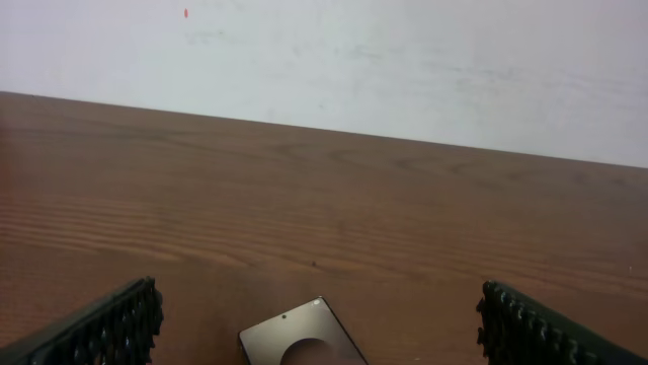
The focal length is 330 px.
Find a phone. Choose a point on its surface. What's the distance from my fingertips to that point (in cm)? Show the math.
Where the fingertips would meet: at (323, 299), depth ≈ 9.5 cm
Phone: at (302, 338), depth ≈ 24.7 cm
Forward = object depth - fingertip depth = 24.7 - 9.5 = 15.2 cm
Right of the fingertips ≈ -1.7 cm
Down from the fingertips ≈ 8.3 cm
Distance = √(forward² + right² + down²) = √(15.2² + (-1.7)² + 8.3²) = 17.4 cm
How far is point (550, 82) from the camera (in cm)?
58.6
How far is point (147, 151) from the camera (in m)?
0.460
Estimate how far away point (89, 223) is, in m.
0.330
